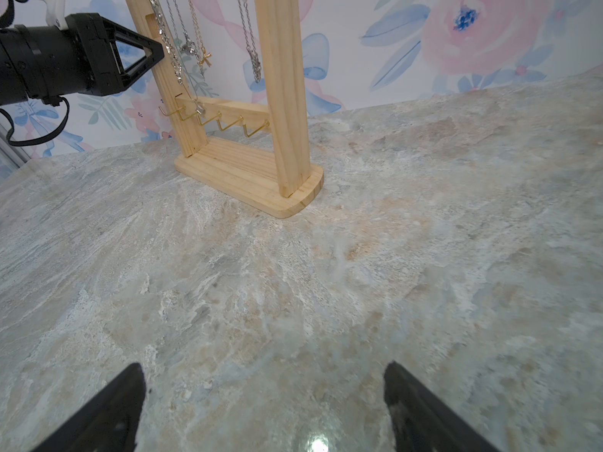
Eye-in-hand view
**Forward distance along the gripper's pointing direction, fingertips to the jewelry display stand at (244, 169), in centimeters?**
29.3 centimeters

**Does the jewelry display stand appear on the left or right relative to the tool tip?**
Left

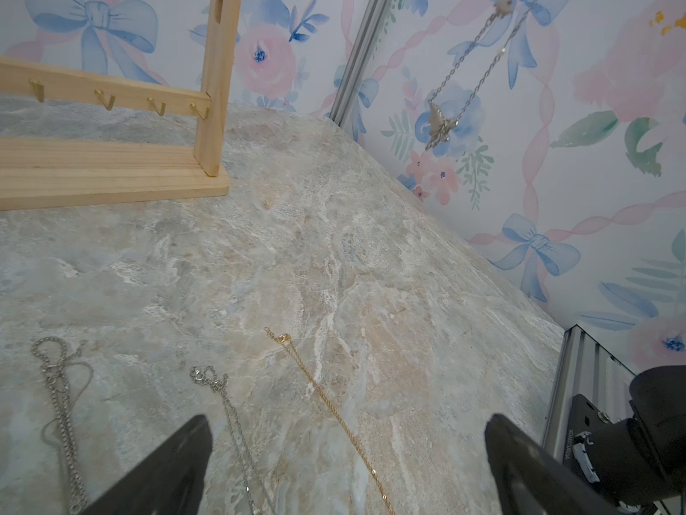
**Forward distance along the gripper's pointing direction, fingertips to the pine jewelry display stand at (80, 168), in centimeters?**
23.1 centimeters

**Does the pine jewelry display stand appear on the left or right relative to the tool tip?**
Left

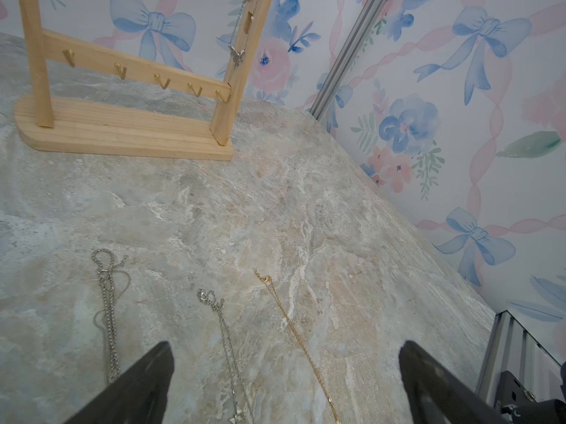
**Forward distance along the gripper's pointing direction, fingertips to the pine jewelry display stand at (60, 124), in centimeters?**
21.9 centimeters

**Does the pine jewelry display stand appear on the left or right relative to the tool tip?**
Left

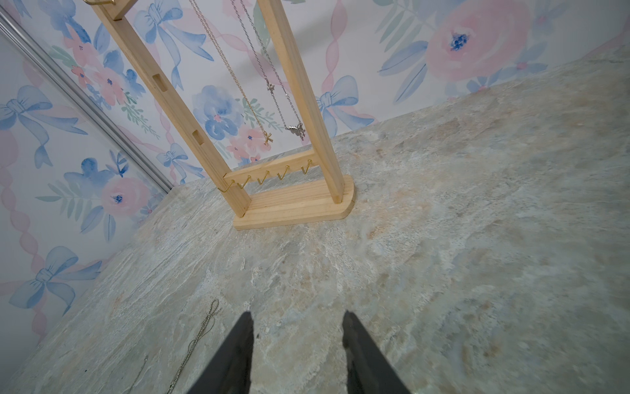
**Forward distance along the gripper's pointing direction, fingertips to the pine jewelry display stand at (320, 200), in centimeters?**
27.6 centimeters

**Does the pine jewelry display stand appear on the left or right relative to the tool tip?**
Right

